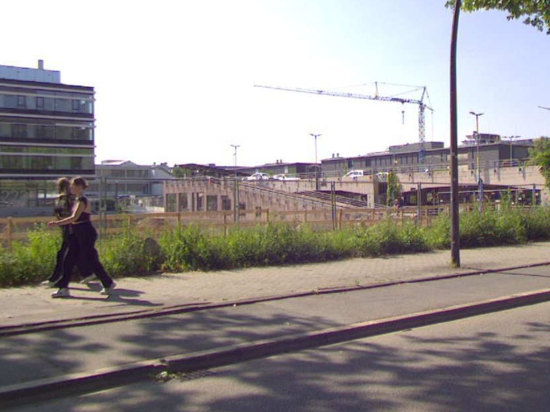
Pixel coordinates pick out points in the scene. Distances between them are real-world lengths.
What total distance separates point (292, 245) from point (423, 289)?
4.74 metres

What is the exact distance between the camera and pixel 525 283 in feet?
36.1

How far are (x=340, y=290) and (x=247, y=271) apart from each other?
9.53 ft

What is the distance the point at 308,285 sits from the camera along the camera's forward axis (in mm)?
10607

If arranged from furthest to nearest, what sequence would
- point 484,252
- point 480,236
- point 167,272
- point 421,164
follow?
point 421,164, point 480,236, point 484,252, point 167,272

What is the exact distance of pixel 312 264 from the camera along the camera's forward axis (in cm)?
1386

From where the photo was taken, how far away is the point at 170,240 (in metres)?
14.0

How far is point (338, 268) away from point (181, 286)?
3651mm

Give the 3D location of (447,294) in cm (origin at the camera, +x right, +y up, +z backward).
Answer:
(262, -129, -987)

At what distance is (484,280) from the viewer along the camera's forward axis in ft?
37.4

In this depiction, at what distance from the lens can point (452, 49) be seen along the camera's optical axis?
13.1 metres

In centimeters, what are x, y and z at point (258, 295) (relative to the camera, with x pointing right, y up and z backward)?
(-22, -123, -953)

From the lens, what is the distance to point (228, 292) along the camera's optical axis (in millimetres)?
9826

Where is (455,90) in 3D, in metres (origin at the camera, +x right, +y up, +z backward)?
(3.68, 2.26, -13.13)

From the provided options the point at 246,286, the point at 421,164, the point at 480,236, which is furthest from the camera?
the point at 421,164

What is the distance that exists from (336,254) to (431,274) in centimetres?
370

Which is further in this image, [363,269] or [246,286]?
[363,269]

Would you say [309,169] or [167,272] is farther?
[309,169]

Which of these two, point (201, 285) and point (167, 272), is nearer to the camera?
point (201, 285)

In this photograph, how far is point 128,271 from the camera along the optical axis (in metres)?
12.2

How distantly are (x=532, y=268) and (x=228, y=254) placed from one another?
6153 mm

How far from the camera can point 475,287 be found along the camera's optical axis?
1051 centimetres

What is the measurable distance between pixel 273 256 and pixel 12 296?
5767mm
